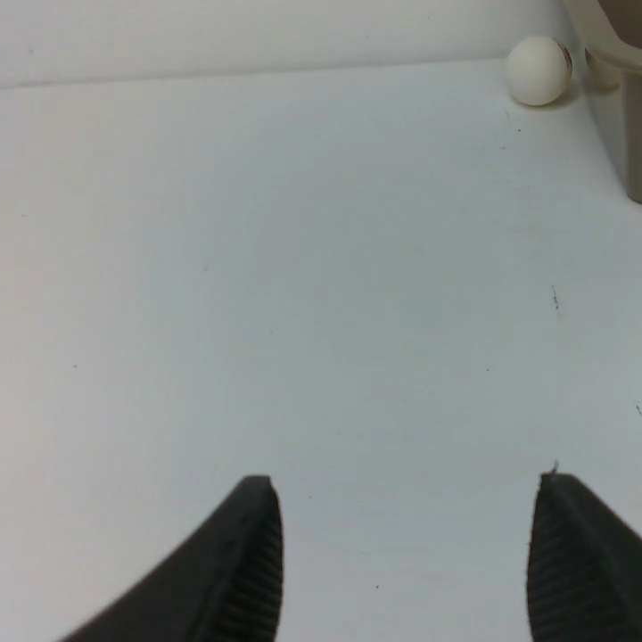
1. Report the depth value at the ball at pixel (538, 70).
49.5 centimetres
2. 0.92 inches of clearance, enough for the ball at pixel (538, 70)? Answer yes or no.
no
